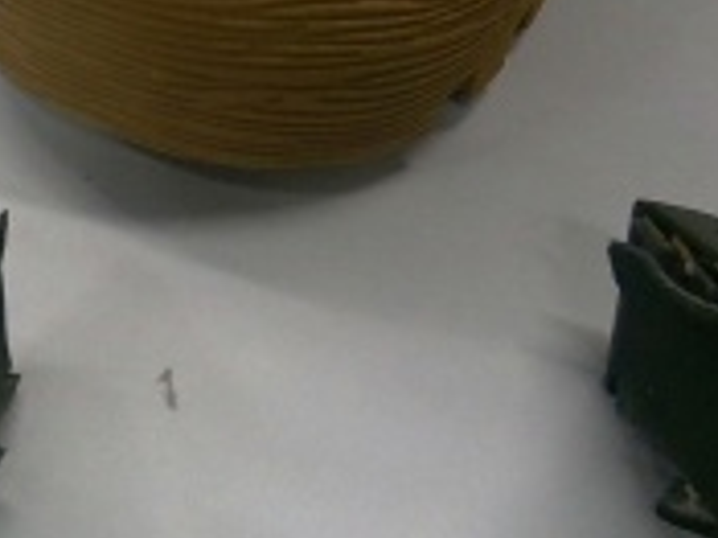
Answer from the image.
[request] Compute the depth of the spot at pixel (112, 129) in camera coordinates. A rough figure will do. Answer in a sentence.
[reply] It's roughly 11 centimeters from the lens.
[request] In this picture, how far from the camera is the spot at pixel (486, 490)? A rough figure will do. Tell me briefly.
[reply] Around 10 centimeters.
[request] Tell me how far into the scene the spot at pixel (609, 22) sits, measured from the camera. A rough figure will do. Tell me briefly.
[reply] Close to 15 centimeters.
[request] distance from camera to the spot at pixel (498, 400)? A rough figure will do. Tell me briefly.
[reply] 11 centimeters or so.
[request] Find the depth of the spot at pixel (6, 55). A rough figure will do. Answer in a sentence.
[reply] The depth is 11 centimeters.
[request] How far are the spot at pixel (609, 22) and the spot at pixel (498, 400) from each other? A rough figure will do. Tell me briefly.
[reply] Roughly 7 centimeters.
